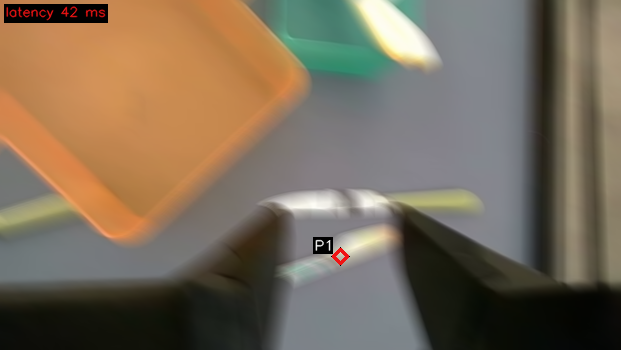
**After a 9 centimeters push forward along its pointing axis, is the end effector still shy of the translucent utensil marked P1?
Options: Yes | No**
Yes

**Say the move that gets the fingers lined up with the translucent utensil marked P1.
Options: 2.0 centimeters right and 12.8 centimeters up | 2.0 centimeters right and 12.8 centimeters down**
2.0 centimeters right and 12.8 centimeters down

